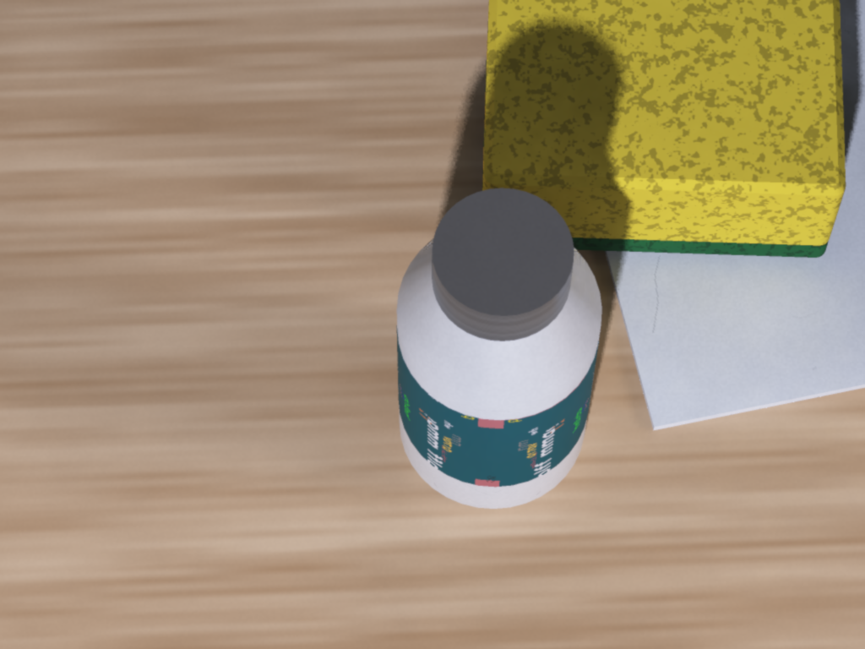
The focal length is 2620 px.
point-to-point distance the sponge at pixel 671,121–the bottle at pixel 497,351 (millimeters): 98
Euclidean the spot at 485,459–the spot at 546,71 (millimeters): 100
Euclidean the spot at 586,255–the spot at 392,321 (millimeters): 52
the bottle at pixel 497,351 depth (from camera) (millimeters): 562
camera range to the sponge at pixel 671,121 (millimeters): 630
